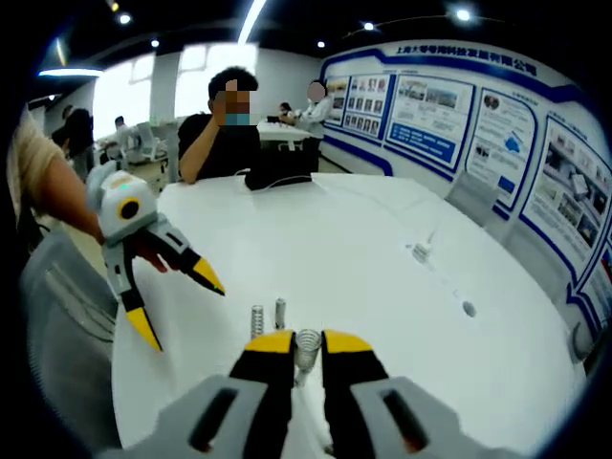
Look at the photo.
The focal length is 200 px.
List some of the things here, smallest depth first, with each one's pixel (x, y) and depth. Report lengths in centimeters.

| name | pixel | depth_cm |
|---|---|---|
| black bag | [272, 168] | 56.4 |
| gray chair | [474, 198] | 132.8 |
| blue white poster | [429, 116] | 174.8 |
| blue white poster | [366, 98] | 263.6 |
| blue white poster | [337, 87] | 326.9 |

